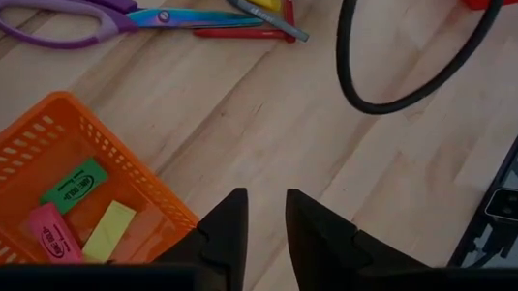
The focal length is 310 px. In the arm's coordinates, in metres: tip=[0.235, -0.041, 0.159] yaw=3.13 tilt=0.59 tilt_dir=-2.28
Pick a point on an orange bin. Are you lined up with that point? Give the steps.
Orange bin: at (8, 171)
Where the gripper would land: (174, 191)
Error right in the picture ≈ -0.115 m
Error up in the picture ≈ 0.015 m
Picture right, in the arm's axes = (cos(yaw), sin(yaw)) = (cos(3.13), sin(3.13)) = (-1.000, 0.012)
Picture up, in the arm's axes = (-sin(yaw), cos(yaw)) = (-0.012, -1.000)
Move = error right × picture right + error up × picture up = -0.115 × (-1.000, 0.012) + 0.015 × (-0.012, -1.000) = (0.115, -0.016) m
Goal = tip + move = (0.235, -0.041) + (0.115, -0.016) = (0.350, -0.057) m
Distance to move = √(0.115² + (-0.016)²) = 0.116 m
Lined up (within 0.02 m)? 0.116 ≥ 0.02, so no
